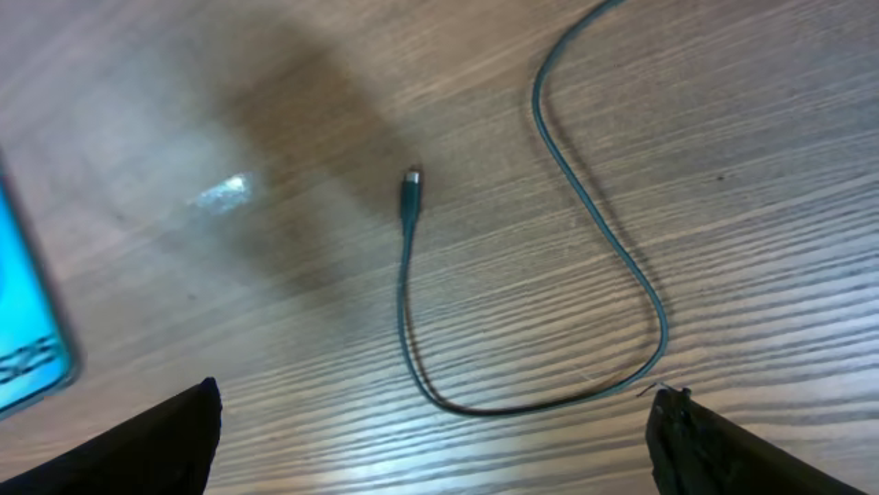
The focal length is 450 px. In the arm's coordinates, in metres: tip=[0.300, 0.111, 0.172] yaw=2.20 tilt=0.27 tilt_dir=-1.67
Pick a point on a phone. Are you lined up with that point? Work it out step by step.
Phone: pixel (37, 356)
Going straight down, the gripper lands at: (498, 231)
Error right in the image ~ -0.129 m
Error up in the image ~ -0.011 m
Image right, in the arm's axes = (cos(yaw), sin(yaw)) = (cos(2.20), sin(2.20)) = (-0.589, 0.808)
Image up, in the arm's axes = (-sin(yaw), cos(yaw)) = (-0.808, -0.589)
Move = error right * image right + error up * image up = -0.129 * (-0.589, 0.808) + (-0.011) * (-0.808, -0.589) = (0.085, -0.098) m
Target = tip + move = (0.300, 0.111) + (0.085, -0.098) = (0.385, 0.013) m
Length of the move = sqrt(0.085**2 + (-0.098)**2) = 0.130 m
Lined up (within 0.02 m)? 0.130 >= 0.02, so no
